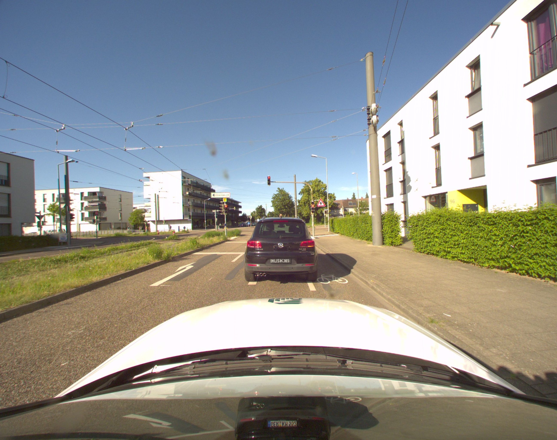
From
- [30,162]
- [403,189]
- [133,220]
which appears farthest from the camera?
[133,220]

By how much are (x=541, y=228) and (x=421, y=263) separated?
258 cm

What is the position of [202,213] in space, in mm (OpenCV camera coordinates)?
(-26500, -1685, 69154)

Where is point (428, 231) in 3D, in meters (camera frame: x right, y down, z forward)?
(5.20, 0.44, 7.42)

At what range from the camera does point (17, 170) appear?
2071 centimetres

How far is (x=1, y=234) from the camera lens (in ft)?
64.0

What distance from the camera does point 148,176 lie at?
57265 millimetres

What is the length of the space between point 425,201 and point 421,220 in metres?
6.57

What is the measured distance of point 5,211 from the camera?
19.8 metres

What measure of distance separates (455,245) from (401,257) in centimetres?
153

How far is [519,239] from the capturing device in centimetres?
458

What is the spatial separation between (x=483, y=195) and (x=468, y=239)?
667 centimetres

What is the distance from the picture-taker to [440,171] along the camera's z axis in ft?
38.4

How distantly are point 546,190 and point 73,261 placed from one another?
18.9 m

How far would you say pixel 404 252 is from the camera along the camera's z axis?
321 inches

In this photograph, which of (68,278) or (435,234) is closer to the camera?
(68,278)

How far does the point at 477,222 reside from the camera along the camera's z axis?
562 centimetres

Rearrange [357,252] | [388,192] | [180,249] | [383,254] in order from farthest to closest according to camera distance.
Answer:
[388,192], [180,249], [357,252], [383,254]

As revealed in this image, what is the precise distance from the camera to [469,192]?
1037cm

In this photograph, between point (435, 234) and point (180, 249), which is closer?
point (435, 234)

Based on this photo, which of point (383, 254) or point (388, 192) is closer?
point (383, 254)

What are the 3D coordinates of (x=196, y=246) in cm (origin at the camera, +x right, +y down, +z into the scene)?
(-461, 149, 1119)

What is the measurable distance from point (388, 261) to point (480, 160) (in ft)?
22.9
